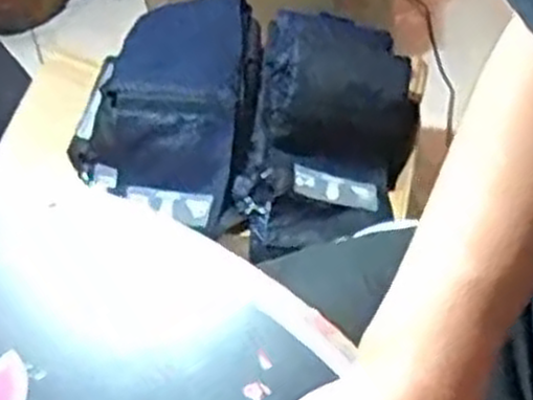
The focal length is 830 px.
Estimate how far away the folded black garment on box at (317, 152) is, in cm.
95.7
